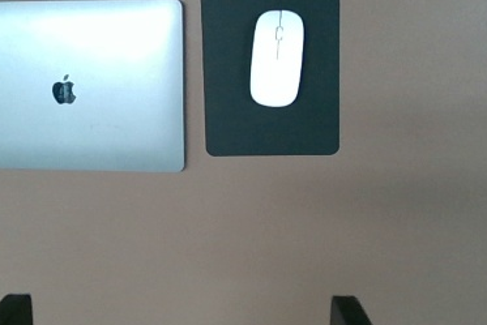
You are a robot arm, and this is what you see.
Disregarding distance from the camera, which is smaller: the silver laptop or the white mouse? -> white mouse
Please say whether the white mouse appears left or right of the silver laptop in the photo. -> right
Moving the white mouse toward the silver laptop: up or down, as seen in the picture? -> down
